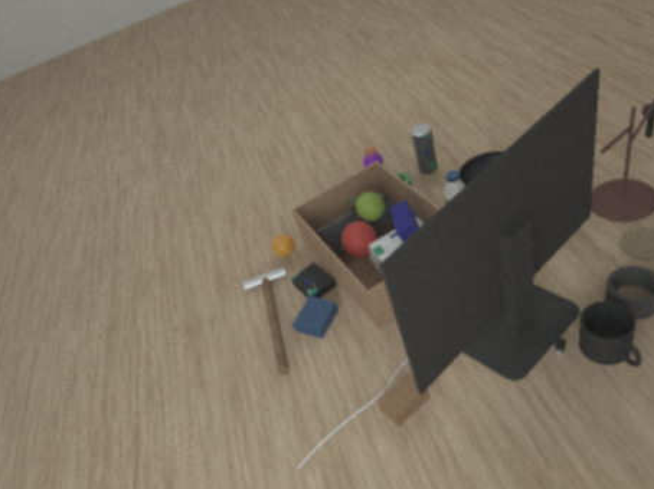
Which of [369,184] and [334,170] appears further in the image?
[334,170]

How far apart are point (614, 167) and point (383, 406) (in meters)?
0.837

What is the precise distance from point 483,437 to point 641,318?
382 millimetres

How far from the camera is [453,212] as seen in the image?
0.794 meters

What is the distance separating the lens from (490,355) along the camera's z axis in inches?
41.37

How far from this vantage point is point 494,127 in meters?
1.606

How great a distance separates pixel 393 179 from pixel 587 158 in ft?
1.550

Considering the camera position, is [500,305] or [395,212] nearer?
[500,305]

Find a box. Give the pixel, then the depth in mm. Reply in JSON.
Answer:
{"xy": [402, 400], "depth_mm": 1001}

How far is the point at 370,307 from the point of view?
1141mm

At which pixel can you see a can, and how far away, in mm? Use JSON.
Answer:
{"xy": [424, 148], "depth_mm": 1473}

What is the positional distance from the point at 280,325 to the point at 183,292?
1.150 ft

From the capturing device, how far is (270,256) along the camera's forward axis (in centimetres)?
146.9

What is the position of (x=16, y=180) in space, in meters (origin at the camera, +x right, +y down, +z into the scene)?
(-1.314, -0.270, 2.306)

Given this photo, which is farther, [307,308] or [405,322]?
[307,308]

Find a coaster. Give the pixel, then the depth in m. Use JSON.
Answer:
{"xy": [646, 243], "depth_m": 1.150}

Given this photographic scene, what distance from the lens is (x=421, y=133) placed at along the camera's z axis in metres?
1.448

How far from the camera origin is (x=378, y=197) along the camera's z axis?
1.293m

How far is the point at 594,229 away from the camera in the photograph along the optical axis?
122.3cm

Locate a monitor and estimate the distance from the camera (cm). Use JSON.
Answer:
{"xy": [496, 250], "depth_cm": 92.3}

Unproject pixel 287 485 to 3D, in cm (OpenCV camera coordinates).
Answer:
(-7.2, 44.3, 98.1)
